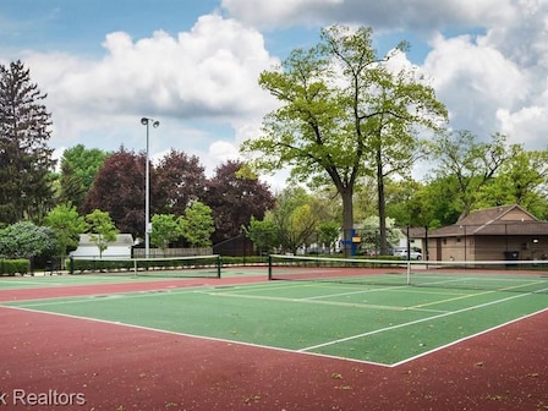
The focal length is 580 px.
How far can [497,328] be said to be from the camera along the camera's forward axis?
10199 millimetres

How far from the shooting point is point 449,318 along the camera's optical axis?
11518 millimetres

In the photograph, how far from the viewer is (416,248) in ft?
223

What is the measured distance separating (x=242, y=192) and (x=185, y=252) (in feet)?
44.3

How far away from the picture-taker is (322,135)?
1678 inches

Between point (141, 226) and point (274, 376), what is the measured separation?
54045 mm

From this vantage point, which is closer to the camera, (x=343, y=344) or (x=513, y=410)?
(x=513, y=410)

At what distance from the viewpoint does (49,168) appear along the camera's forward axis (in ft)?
217

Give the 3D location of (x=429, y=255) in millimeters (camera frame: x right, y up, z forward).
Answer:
(12128, -3848, 44847)

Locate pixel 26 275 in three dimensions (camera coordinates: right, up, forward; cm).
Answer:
(-1432, -407, 3410)

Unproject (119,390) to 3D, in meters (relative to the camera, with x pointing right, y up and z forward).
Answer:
(-1.60, -1.92, 6.07)

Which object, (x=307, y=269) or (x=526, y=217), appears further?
(x=526, y=217)

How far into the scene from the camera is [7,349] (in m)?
8.62

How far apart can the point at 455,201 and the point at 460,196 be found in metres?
0.77

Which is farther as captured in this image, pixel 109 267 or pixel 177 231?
pixel 177 231

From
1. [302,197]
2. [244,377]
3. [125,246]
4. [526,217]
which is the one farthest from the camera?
[302,197]

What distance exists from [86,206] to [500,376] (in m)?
62.0

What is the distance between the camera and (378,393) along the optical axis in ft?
19.2

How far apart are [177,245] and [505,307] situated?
4807cm

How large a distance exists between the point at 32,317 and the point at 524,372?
10071 mm

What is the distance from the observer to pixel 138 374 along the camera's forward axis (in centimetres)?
681

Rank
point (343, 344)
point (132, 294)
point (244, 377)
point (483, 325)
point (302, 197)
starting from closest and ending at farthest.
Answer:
point (244, 377) < point (343, 344) < point (483, 325) < point (132, 294) < point (302, 197)

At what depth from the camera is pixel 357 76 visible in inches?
1677
